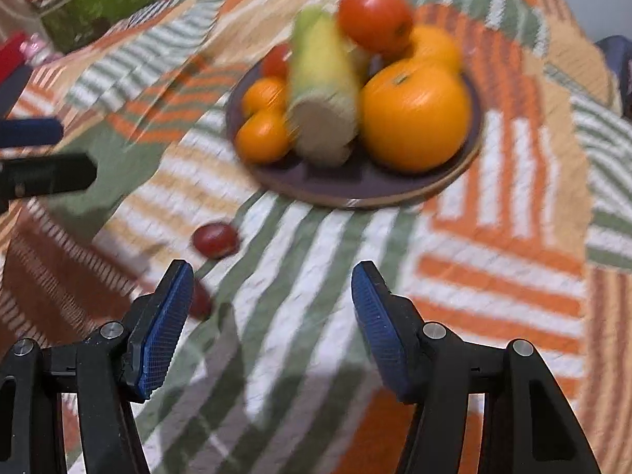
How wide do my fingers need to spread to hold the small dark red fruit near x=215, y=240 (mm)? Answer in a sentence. That'd be about 25mm.
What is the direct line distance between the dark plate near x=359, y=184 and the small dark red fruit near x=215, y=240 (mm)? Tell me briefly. 85mm
